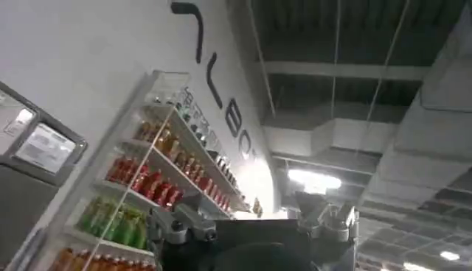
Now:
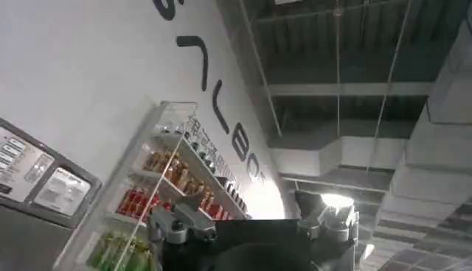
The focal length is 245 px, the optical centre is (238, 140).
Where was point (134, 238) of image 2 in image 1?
[123, 204]
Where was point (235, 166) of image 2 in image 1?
[227, 141]
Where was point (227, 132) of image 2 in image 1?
[220, 107]
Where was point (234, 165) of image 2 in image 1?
[225, 140]
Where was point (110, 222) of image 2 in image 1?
[100, 188]
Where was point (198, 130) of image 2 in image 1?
[191, 103]
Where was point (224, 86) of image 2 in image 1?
[219, 59]
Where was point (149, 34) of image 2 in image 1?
out of view
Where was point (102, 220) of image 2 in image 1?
[91, 186]
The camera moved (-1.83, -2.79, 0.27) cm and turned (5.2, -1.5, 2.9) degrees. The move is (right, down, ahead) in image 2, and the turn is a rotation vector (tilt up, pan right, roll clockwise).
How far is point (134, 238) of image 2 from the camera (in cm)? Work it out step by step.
Match in image 1: (123, 204)
Lens distortion: small
Without the rotation = (123, 204) rotated by (-5.2, 1.5, -2.9) degrees = (131, 233)
Disparity in y = 233 - 238 = -5 px, too small to triangulate
Depth by eye: about 160.5 cm
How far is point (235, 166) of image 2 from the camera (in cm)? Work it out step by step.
Match in image 1: (227, 141)
Lens distortion: small
Without the rotation = (227, 141) rotated by (-5.2, 1.5, -2.9) degrees = (234, 164)
Disparity in y = 164 - 166 = -2 px, too small to triangulate
Depth by eye: about 362.6 cm
